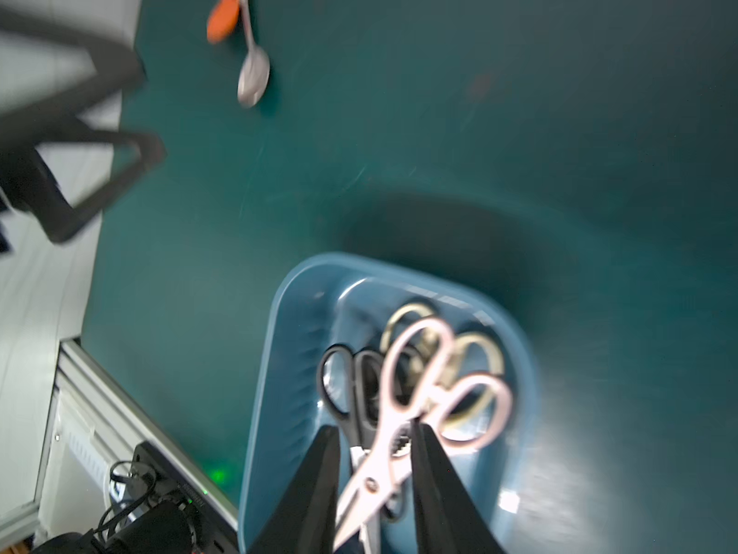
<question>Camera distance of the surface at (675, 103)?
Options: 688 millimetres | 180 millimetres | 352 millimetres</question>
<answer>180 millimetres</answer>
<question>Checking: how far is the pink shears at (422, 383) from my camera right now?
Options: 110 millimetres | 204 millimetres</question>
<answer>204 millimetres</answer>
<question>Tell me how far into the scene the cream shears at (479, 357) sits, measured from the camera.
Options: 216 millimetres | 321 millimetres</question>
<answer>216 millimetres</answer>
<question>Is the surface at (408, 83) less than 90 millimetres from the camera?
Options: Yes | No</question>
<answer>No</answer>
<question>The surface at (238, 273) further away than the surface at (439, 160)?
Options: No | Yes</question>
<answer>Yes</answer>
